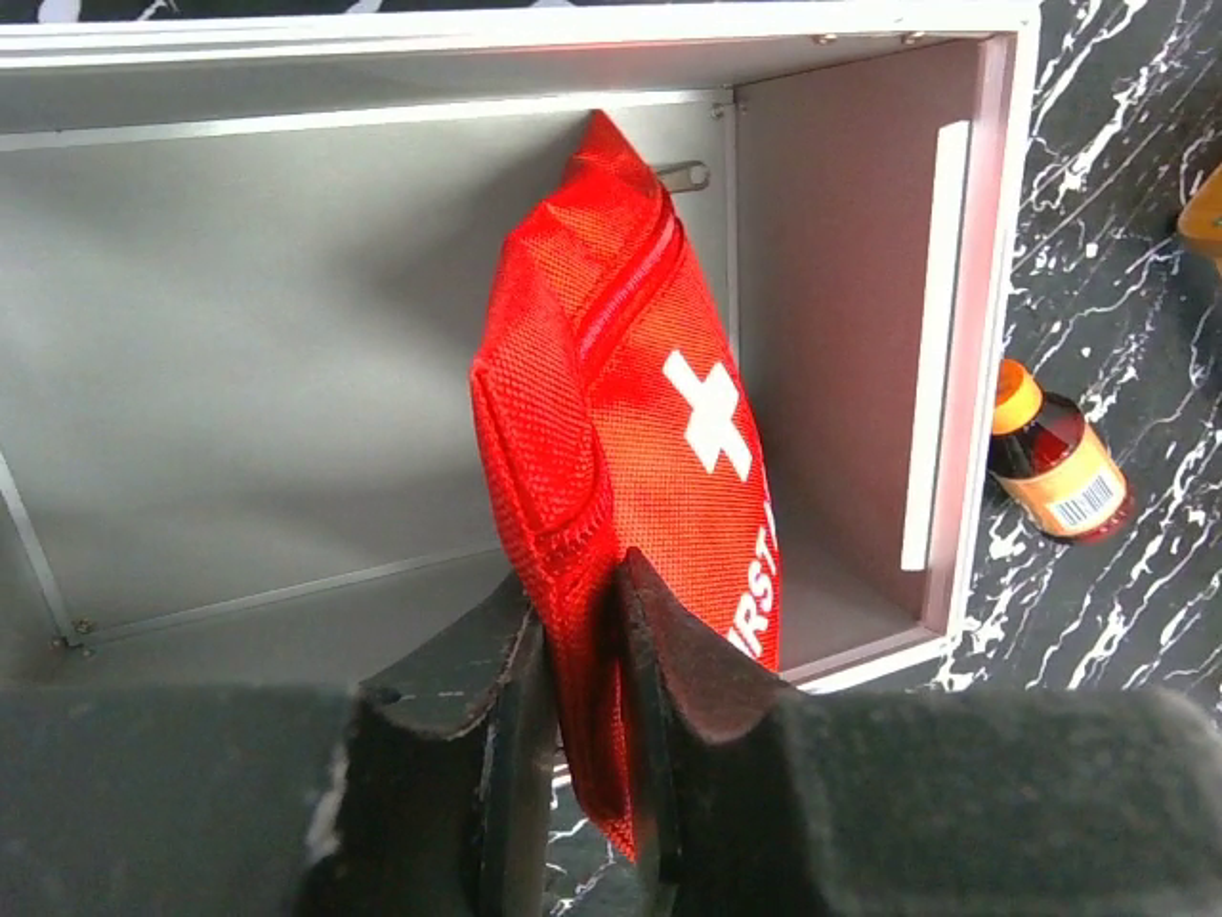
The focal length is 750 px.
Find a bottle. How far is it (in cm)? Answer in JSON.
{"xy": [1051, 459], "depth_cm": 31.1}
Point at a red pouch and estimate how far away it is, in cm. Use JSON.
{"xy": [617, 434], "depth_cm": 16.2}
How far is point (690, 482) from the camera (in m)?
0.171
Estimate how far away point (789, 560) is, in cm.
24.5
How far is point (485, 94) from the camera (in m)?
0.213
